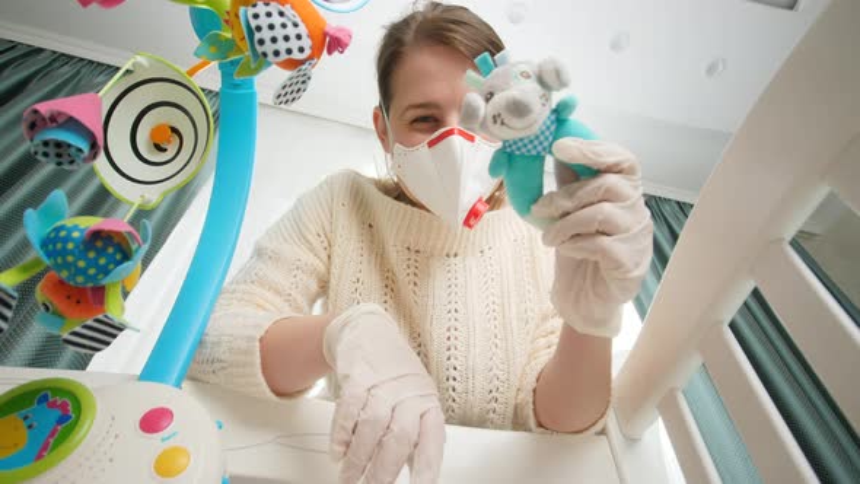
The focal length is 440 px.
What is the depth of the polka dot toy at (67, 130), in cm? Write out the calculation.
Edge pixels: (23, 129), (102, 129)
Real size ≈ 5.3 cm
Size in the image = 102 − 23 = 79 px
Depth = focal length × real size ÷ size in the image = 440 × 5.3 ÷ 79 = 29.5 cm
